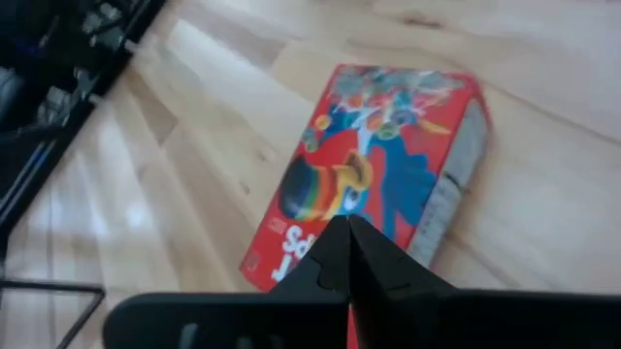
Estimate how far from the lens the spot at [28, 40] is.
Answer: 17.9 inches
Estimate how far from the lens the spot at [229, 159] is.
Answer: 11.0 inches
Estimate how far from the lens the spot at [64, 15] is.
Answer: 18.8 inches
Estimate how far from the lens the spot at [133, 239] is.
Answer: 12.7 inches
